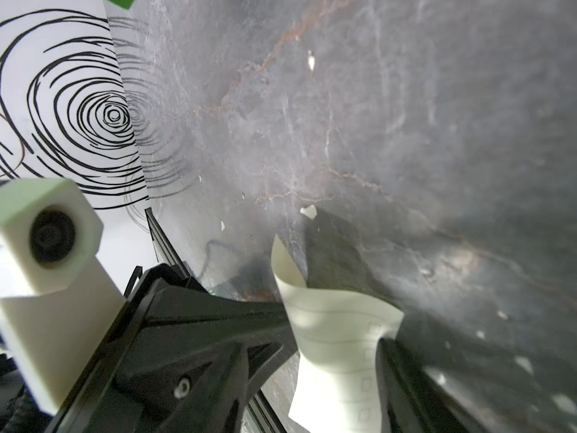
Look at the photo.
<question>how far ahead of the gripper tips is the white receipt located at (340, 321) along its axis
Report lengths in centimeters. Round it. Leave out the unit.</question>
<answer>1</answer>
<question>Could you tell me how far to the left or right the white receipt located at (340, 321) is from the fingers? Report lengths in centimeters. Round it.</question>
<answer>right: 1</answer>
